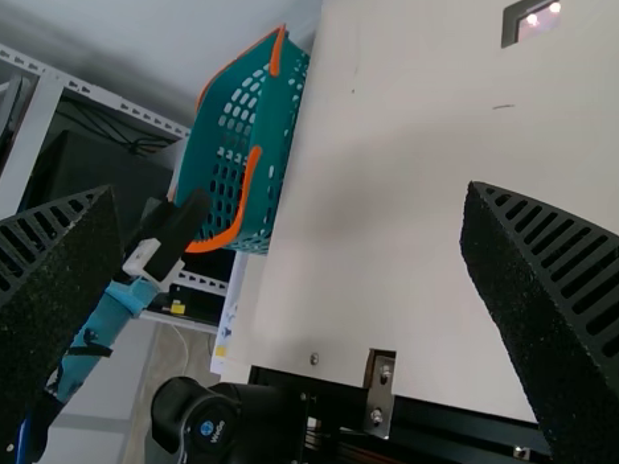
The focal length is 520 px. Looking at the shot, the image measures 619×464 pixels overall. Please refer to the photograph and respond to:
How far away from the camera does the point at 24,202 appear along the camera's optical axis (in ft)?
4.295

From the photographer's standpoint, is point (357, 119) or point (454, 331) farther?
point (357, 119)

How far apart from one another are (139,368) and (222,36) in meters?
2.165

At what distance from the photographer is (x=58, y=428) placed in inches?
102.01

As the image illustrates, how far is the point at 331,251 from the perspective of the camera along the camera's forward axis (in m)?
0.648

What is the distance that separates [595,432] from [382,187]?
21.39 inches

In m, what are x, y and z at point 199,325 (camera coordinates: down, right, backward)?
(0.298, -0.351, -1.681)

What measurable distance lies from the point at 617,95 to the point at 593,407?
0.421 m

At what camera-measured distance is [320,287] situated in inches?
25.37

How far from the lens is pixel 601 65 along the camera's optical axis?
425 mm

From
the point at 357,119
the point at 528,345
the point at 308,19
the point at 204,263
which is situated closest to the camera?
the point at 528,345

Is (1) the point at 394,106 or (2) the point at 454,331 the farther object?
(1) the point at 394,106

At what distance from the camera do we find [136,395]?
281.1cm

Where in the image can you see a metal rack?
[28, 143]

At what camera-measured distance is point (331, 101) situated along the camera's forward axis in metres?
0.751

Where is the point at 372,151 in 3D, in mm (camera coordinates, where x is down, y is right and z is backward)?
(-100, 78, -640)

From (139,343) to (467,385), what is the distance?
8.616ft

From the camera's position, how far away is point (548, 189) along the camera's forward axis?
0.434 m
